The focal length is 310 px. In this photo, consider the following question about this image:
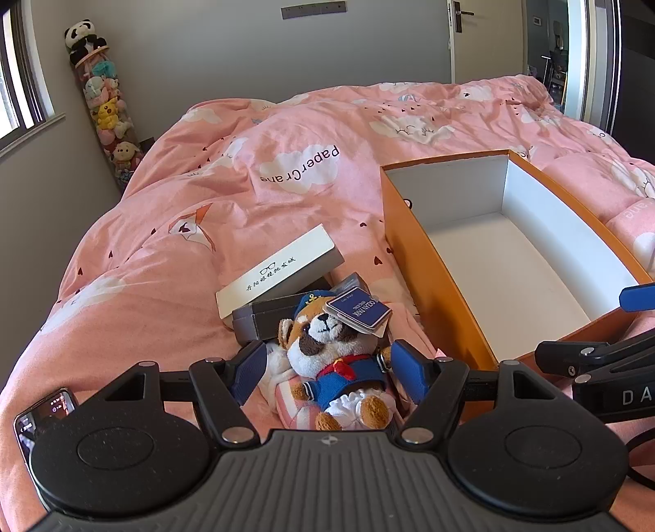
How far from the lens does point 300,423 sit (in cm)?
20.8

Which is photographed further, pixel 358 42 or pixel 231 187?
pixel 358 42

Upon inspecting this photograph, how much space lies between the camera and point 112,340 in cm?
22.5

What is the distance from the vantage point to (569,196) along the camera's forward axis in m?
0.278

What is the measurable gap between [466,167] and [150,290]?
1.467 ft

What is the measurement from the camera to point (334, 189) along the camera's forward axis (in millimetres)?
569

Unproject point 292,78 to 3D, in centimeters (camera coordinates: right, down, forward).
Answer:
(-23.8, -129.8, 174.2)

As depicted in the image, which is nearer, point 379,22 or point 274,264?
point 274,264

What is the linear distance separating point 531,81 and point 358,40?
1210 millimetres

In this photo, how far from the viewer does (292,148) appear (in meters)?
0.603

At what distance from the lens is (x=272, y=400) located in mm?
247

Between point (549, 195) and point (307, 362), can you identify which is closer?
point (307, 362)

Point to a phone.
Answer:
(45,413)

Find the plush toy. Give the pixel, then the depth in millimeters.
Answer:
(340, 364), 196 millimeters

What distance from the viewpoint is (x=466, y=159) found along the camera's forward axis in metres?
0.388

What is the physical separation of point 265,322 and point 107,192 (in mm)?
2040

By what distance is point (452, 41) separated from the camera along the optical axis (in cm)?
159.2

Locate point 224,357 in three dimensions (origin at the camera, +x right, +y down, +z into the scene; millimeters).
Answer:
(-100, 82, 277)

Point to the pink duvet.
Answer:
[164,229]

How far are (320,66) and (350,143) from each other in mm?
1601
